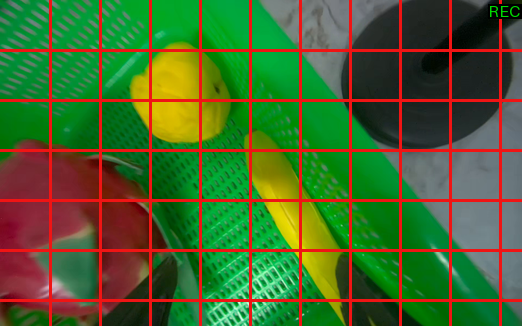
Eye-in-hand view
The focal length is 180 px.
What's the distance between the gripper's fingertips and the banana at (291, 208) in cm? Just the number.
5.2
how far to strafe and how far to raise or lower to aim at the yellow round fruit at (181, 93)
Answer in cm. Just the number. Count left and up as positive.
(+5.2, +7.0)
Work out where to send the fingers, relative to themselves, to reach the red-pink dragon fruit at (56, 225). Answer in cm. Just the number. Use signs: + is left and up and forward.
(+11.3, +1.0, +1.7)
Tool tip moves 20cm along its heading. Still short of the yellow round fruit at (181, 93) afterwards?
nope
